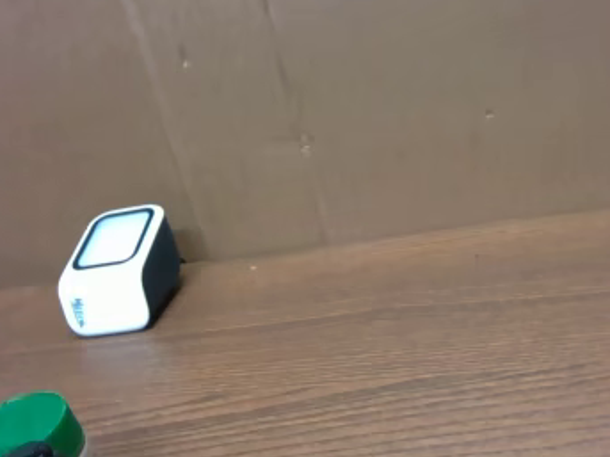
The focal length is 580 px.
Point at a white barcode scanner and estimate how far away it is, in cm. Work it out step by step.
Position in the image: (120, 280)
Opposite edges: (60, 281), (179, 261)
Apparent size = sqrt((179 - 60)^2 + (281 - 261)^2) = 121 px
Actual size ≈ 11.9 cm
Depth = focal length * actual size / apparent size = 580 * 11.9 / 121 = 57.0 cm
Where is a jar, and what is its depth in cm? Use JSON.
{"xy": [29, 418], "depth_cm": 31.0}
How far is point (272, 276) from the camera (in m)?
0.614
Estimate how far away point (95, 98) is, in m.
0.626
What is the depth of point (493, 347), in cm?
42.2
